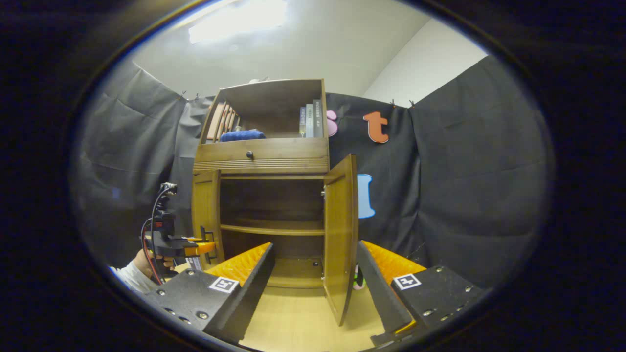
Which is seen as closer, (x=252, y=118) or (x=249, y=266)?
(x=249, y=266)

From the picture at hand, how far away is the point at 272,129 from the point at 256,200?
52.9 centimetres

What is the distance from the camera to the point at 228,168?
516mm

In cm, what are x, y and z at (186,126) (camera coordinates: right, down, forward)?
(-89.9, -43.0, 77.0)

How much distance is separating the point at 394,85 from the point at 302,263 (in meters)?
2.22

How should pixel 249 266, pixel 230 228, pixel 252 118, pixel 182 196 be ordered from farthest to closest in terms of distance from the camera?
pixel 252 118, pixel 182 196, pixel 230 228, pixel 249 266

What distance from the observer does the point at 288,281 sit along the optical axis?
0.55 metres

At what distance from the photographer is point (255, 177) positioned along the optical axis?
0.53 metres

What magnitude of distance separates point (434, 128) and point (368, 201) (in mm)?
791

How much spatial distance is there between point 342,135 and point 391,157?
0.38m

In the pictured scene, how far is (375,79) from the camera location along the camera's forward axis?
1.85 metres

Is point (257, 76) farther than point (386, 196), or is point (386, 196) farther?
point (257, 76)

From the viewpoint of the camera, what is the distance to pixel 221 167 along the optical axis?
51.4 centimetres

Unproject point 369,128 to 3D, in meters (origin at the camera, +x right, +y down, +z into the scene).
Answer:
(0.408, -0.425, 1.028)

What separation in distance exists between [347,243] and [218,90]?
1.01 metres

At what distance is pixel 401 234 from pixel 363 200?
1.361 feet

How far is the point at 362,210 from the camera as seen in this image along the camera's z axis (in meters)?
0.91

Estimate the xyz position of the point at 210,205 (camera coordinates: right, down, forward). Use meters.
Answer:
(-0.264, 0.074, 0.330)

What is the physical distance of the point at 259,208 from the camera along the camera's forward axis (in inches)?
33.32

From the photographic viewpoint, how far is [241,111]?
890mm

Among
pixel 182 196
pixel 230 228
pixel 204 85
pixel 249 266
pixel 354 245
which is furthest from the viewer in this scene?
pixel 204 85

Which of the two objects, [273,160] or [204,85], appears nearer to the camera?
[273,160]

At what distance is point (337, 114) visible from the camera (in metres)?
1.04
